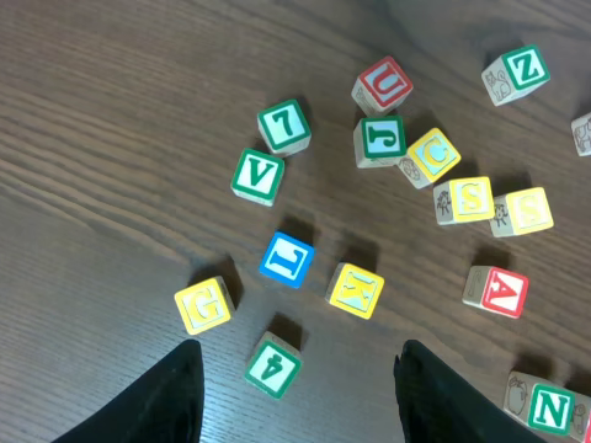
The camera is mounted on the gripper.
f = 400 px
Q1. With pixel columns counted from the left edge, is the centre column minus the yellow cube near x=205, y=305's column positive or negative?
A1. positive

Q2. Turned upside down by a half turn, would the image show the yellow cube near x=205, y=305 in its left half?
A2. no

